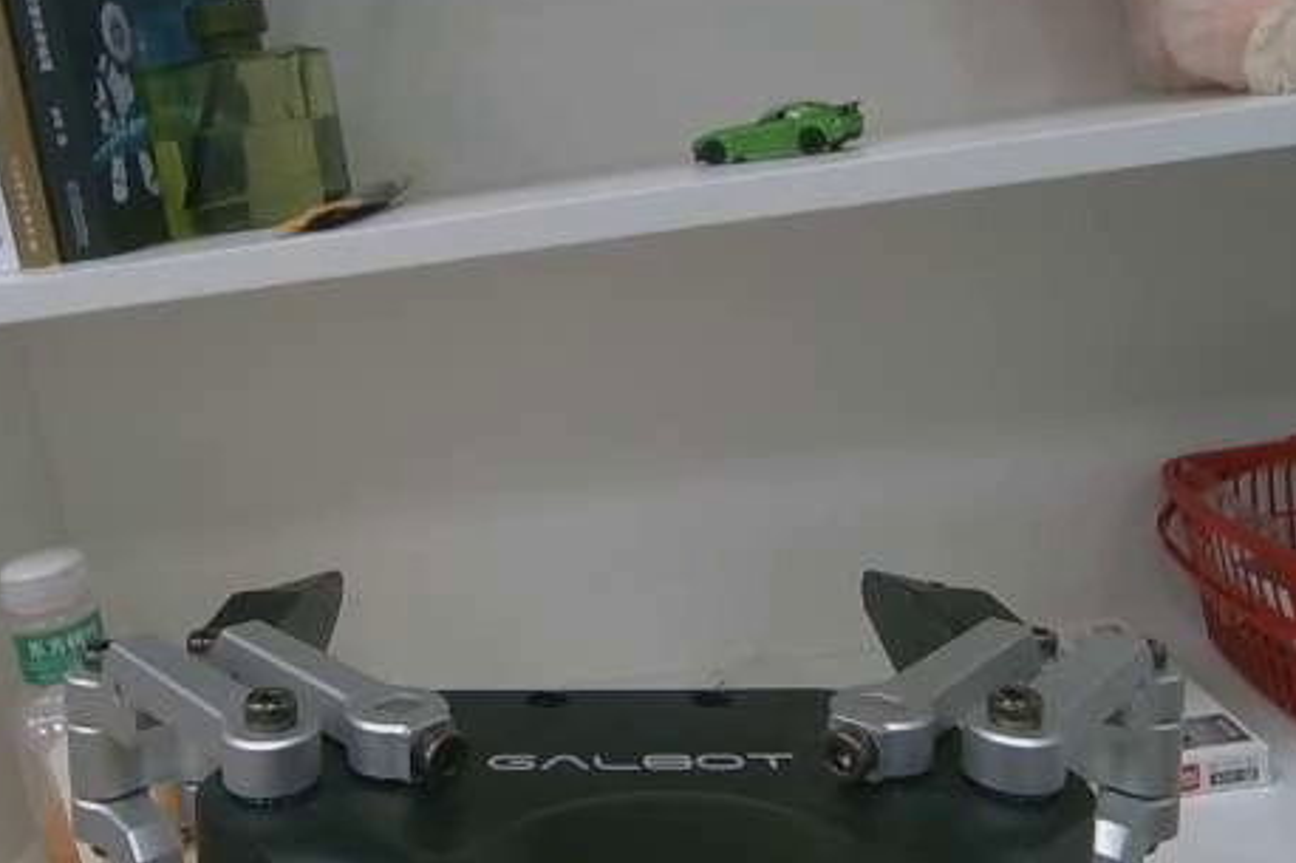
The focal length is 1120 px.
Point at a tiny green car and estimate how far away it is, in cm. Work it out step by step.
Location: (776, 134)
Opposite edges: (690, 143), (864, 120)
Apparent size = sqrt((864 - 690)^2 + (143 - 120)^2) = 176 px
Physical size ≈ 8.3 cm
Depth = focal length * physical size / apparent size = 1120 * 8.3 / 176 = 52.8 cm
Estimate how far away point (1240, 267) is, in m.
0.688
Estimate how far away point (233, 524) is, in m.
0.752
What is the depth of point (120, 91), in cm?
55.2
